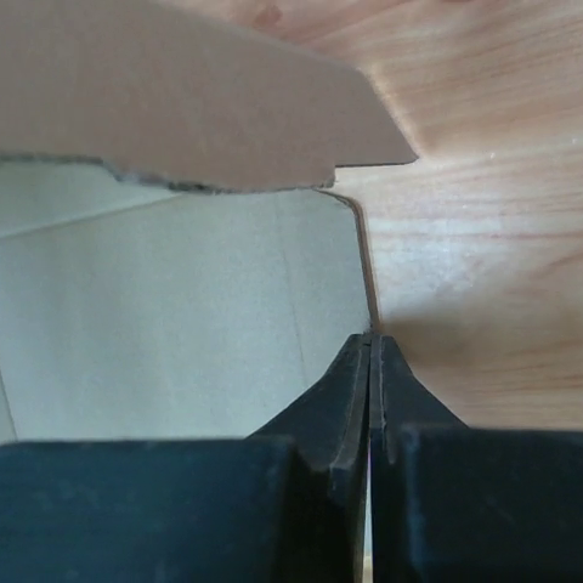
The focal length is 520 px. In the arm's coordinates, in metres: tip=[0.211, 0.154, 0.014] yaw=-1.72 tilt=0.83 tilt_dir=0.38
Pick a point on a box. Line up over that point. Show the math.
Box: pixel (148, 224)
Spot straight below the gripper: (360, 345)
Offset right in the picture ≈ -0.087 m
Offset up in the picture ≈ 0.033 m
Picture right, in the arm's axes = (cos(yaw), sin(yaw)) = (cos(-1.72), sin(-1.72)) = (-0.149, -0.989)
Picture up, in the arm's axes = (-sin(yaw), cos(yaw)) = (0.989, -0.149)
Move = offset right × picture right + offset up × picture up = -0.087 × (-0.149, -0.989) + 0.033 × (0.989, -0.149) = (0.046, 0.081) m
Target = tip + move = (0.211, 0.154) + (0.046, 0.081) = (0.257, 0.235) m
Length of the move = √(0.046² + 0.081²) = 0.093 m
Already lined up (within 0.02 m)? 0.093 ≥ 0.02, so no
